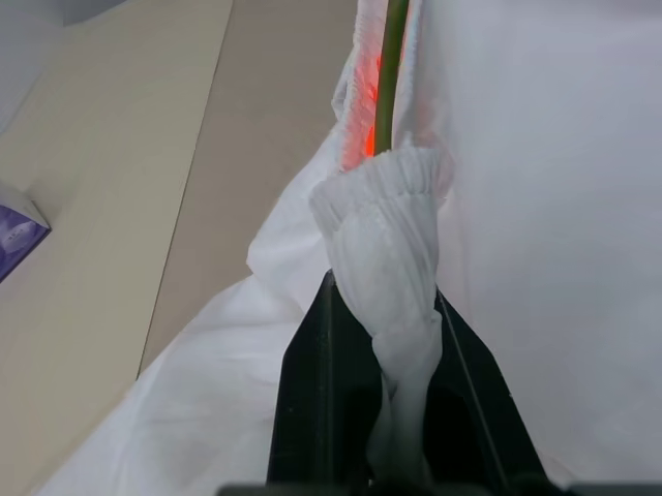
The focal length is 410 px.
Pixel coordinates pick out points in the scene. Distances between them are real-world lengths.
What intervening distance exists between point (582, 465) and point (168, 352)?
0.22 meters

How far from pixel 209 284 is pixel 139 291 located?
0.221 feet

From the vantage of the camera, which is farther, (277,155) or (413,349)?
(277,155)

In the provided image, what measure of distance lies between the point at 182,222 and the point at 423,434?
0.30m

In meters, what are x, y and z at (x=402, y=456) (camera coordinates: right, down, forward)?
(0.011, 0.032, 0.063)

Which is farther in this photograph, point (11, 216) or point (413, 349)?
point (11, 216)

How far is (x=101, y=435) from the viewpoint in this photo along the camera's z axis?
24.4cm

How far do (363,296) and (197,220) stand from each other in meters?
0.28

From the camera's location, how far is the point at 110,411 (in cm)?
25.5

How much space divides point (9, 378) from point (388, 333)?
1.228 feet

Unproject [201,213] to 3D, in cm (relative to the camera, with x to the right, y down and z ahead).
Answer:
(-10.4, -2.9, 32.7)

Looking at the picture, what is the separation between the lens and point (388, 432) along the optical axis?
6.2cm

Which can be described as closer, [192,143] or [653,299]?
[653,299]

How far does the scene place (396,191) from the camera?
0.07m

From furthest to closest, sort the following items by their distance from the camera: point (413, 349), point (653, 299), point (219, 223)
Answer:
point (219, 223), point (653, 299), point (413, 349)

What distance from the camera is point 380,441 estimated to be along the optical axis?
0.203 ft

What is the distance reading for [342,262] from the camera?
0.216ft

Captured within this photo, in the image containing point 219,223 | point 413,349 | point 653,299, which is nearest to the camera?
point 413,349

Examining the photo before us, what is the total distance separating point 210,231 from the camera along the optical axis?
12.24 inches

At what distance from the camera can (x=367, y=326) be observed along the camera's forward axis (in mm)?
64

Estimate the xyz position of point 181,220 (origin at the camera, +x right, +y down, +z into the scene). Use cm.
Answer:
(-12.1, -2.4, 33.1)

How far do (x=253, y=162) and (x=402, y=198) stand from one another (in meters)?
0.28

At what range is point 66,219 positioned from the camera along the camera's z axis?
1.322 feet
